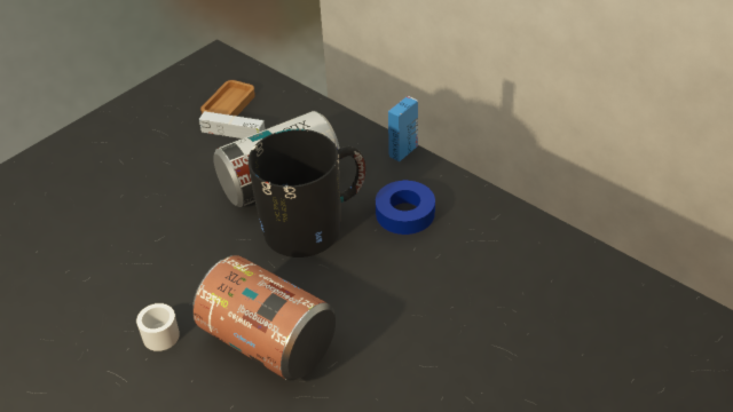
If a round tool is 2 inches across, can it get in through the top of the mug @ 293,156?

Yes.

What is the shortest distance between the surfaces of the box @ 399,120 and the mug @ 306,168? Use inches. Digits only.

3

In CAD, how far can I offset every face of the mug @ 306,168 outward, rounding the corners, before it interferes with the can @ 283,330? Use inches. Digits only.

2

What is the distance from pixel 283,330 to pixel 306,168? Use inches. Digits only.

9

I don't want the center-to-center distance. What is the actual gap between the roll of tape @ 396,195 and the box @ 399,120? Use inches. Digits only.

2

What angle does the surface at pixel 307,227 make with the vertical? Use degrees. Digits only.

2

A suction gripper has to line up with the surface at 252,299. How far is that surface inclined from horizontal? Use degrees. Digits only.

17

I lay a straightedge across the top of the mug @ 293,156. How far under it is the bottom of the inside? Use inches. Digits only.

4

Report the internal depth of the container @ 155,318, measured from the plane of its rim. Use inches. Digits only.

1

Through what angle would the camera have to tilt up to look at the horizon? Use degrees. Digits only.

43

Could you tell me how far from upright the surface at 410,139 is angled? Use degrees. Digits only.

0

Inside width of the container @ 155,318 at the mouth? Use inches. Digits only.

1

